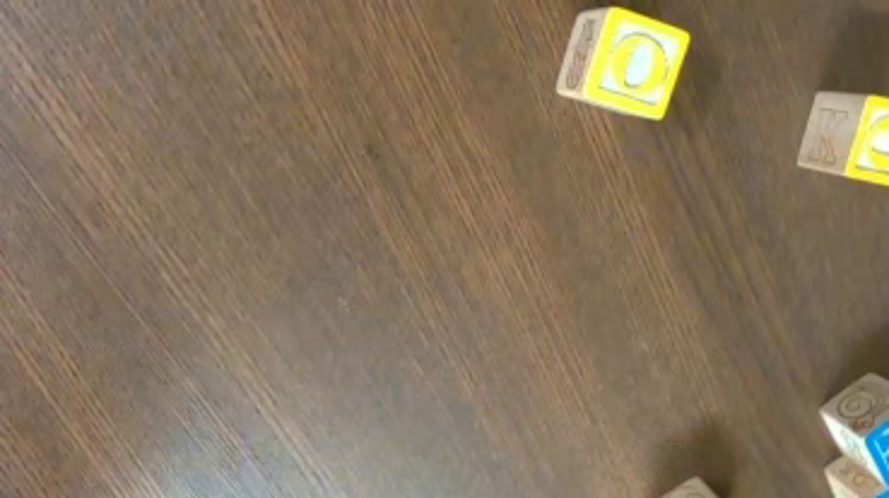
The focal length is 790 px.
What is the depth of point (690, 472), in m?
0.345
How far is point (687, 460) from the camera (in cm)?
34.2
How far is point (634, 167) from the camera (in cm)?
30.1
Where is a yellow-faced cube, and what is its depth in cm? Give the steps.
Location: (620, 73)
Edges: (570, 45), (676, 77)
Apparent span = √((676 − 570)² + (77 − 45)²) = 111 px
True span ≈ 3.8 cm
Depth = focal length × true span / apparent span = 790 × 3.8 / 111 = 27.0 cm
